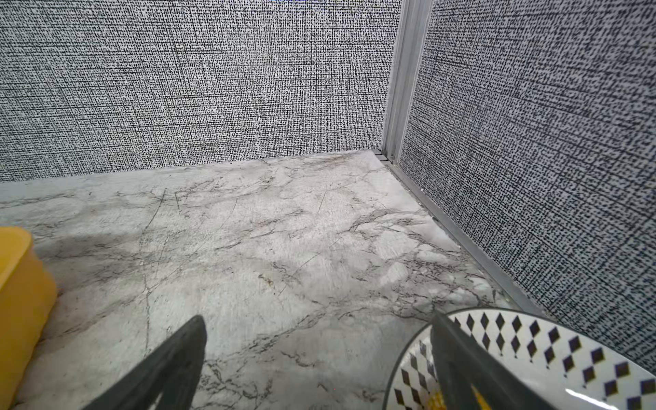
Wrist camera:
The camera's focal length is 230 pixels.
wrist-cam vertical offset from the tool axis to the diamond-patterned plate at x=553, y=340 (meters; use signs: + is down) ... 0.077
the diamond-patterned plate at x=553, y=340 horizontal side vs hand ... right
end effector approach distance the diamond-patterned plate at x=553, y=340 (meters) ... 0.048
